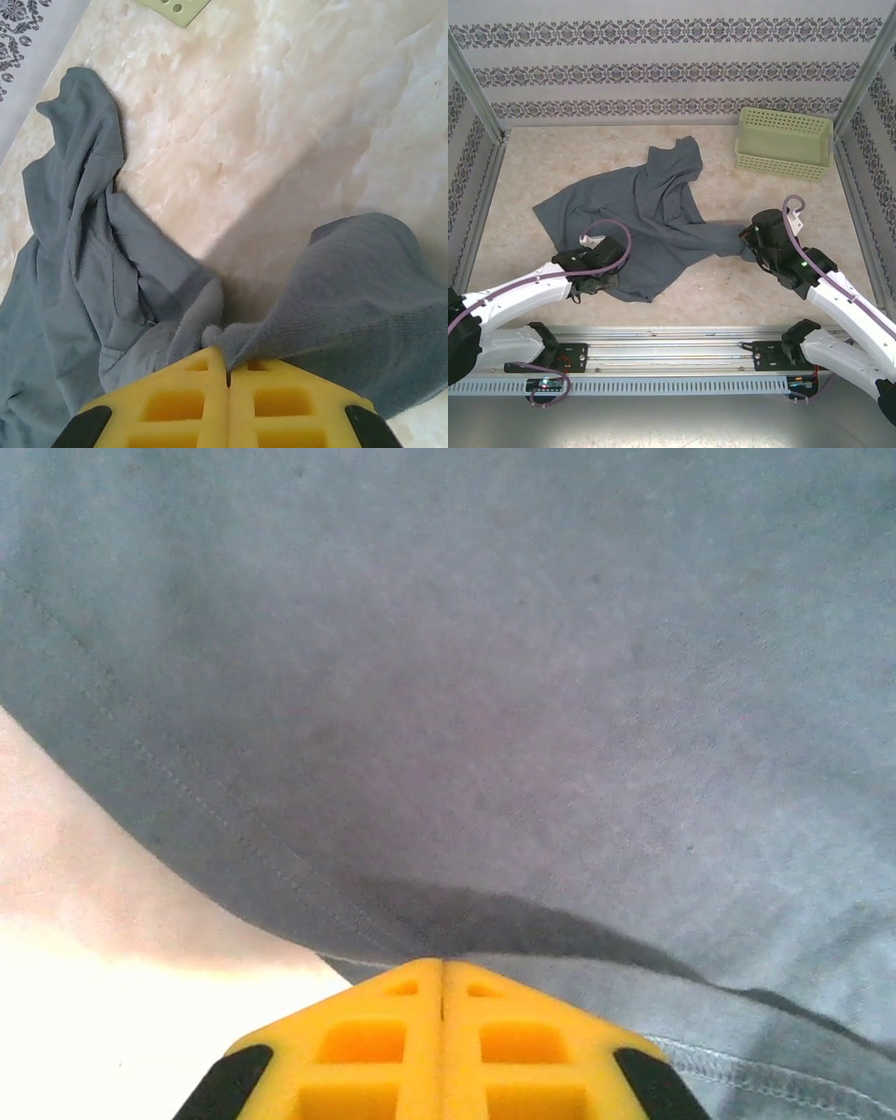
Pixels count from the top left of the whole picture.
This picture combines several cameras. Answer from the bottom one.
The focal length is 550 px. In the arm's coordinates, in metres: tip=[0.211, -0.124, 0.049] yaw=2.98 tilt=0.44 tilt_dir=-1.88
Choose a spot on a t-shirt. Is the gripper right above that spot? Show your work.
T-shirt: pixel (492, 686)
Spot straight below the gripper: (432, 929)
Gap right in the picture ≈ 0.013 m
Gap up in the picture ≈ 0.058 m
Picture right, in the arm's axes = (cos(yaw), sin(yaw)) = (cos(2.98), sin(2.98)) = (-0.987, 0.161)
Picture up, in the arm's axes = (-sin(yaw), cos(yaw)) = (-0.161, -0.987)
Move = gap right × picture right + gap up × picture up = 0.013 × (-0.987, 0.161) + 0.058 × (-0.161, -0.987) = (-0.022, -0.055) m
Goal = tip + move = (0.211, -0.124) + (-0.022, -0.055) = (0.189, -0.179) m
Length of the move = √((-0.022)² + (-0.055)²) = 0.059 m
Lined up (within 0.02 m)? 0.059 ≥ 0.02, so no
